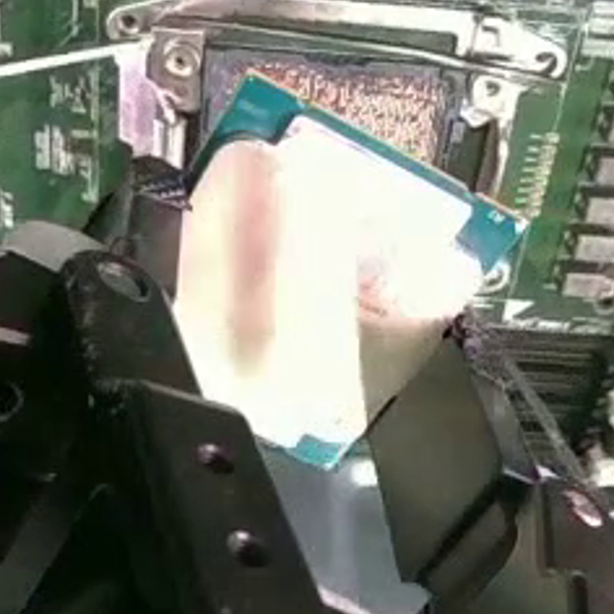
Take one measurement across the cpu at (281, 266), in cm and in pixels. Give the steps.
Physical size ≈ 3.9 cm
Edge pixels: (183, 211), (419, 343)
Size in the image = √((419 - 183)² + (343 - 211)²) = 270 px
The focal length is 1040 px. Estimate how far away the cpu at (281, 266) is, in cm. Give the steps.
Distance from the camera = focal length · physical size / size in the image = 1040 · 3.9 / 270 = 15.0 cm
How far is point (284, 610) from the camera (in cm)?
7.4
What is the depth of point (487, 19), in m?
0.22
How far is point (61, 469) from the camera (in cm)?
10.1
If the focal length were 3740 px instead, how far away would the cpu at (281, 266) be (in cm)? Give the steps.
Distance from the camera = focal length · physical size / size in the image = 3740 · 3.9 / 270 = 54.0 cm
